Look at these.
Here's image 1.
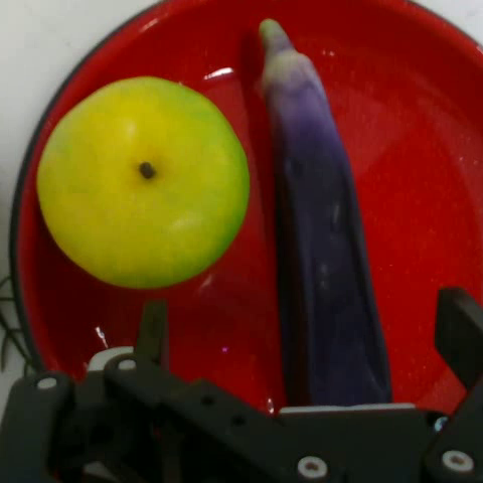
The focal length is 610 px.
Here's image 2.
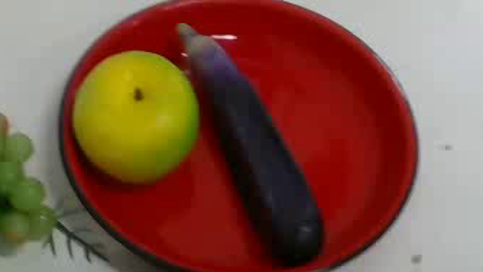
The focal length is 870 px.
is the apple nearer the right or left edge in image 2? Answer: left
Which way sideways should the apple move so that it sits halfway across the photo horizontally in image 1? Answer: right
